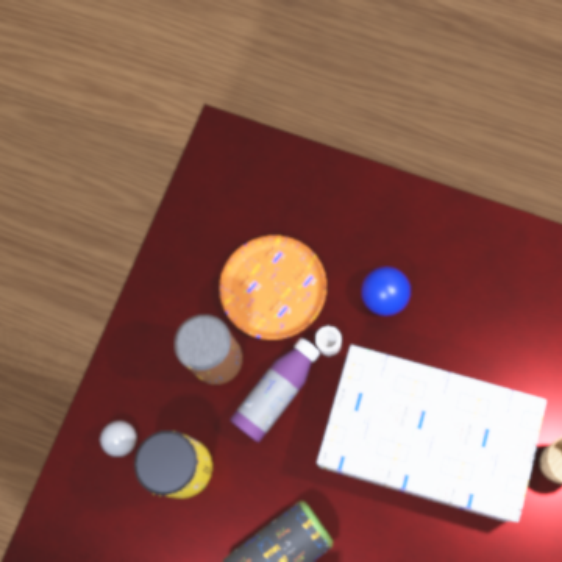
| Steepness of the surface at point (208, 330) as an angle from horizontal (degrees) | 0 degrees |
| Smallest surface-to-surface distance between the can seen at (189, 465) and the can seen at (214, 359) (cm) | 7 centimetres |
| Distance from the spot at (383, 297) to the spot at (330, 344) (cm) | 10 centimetres |
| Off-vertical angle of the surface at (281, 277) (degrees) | 90 degrees |
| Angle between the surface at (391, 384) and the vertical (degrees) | 90 degrees |
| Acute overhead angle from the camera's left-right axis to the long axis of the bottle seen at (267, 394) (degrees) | 52 degrees |
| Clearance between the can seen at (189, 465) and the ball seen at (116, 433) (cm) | 3 centimetres |
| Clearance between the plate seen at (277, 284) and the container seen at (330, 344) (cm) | 2 centimetres |
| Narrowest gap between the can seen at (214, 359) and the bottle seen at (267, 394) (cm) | 3 centimetres |
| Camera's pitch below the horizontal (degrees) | 74 degrees |
